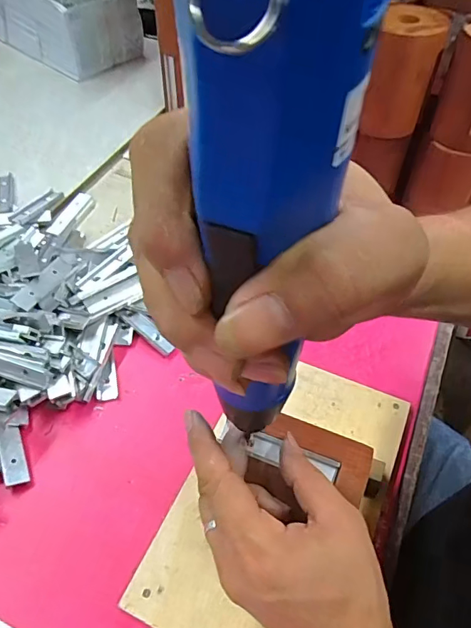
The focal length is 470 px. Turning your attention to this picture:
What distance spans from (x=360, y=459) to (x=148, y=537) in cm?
17.1

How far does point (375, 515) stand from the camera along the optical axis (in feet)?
1.16

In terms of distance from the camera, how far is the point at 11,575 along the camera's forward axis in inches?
12.83

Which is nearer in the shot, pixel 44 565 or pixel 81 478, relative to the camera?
pixel 44 565

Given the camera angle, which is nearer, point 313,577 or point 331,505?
point 313,577

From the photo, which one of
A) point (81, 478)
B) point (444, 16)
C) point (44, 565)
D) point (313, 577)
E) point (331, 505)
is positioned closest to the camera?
point (313, 577)

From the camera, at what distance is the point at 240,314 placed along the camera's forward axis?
0.12 metres

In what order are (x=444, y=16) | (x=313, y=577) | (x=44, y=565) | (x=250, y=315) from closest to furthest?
1. (x=250, y=315)
2. (x=313, y=577)
3. (x=44, y=565)
4. (x=444, y=16)

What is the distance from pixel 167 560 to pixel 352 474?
0.15 m

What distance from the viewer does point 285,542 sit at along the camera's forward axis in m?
0.22

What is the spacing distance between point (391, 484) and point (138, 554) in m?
0.20

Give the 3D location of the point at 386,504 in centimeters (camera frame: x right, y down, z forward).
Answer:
(11.8, 15.1, 36.2)

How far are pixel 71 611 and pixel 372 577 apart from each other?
213 mm

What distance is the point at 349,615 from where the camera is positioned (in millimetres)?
217

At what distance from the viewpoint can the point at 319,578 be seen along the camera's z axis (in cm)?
22.0

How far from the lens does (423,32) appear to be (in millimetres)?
458

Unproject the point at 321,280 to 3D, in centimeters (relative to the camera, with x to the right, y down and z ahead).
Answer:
(2.0, -0.7, 11.3)

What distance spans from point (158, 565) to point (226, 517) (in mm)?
137

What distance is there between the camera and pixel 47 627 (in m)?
0.30

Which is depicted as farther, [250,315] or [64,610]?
[64,610]

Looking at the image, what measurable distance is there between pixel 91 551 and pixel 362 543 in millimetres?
210

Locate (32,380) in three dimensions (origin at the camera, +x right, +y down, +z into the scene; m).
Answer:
(-0.171, 0.058, 0.393)

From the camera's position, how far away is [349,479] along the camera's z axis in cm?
28.5
